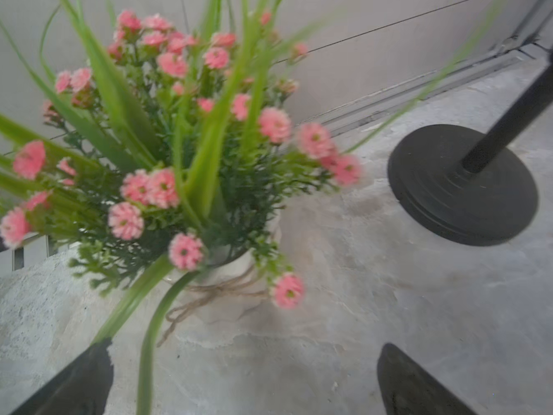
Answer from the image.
How far across, left or right, is the black stand seen at (465, 189) from the jaws?
7.1 in to the right

What is the forward (approach-axis) distance from the jaw tips to the black stand seen at (465, 189)?
5.6 in

